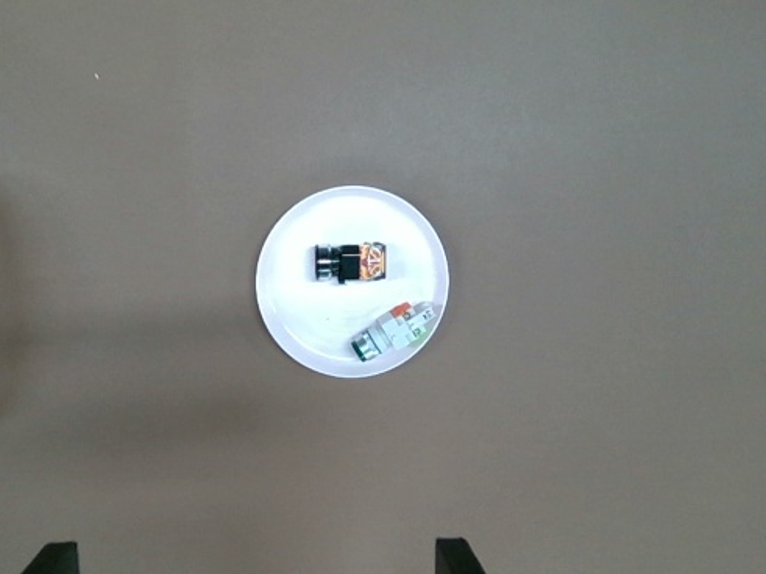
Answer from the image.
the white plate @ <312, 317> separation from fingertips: 0.444 m
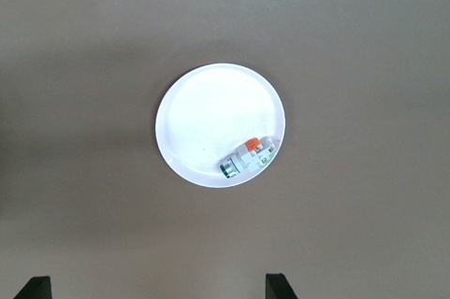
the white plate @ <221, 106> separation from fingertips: 0.381 m
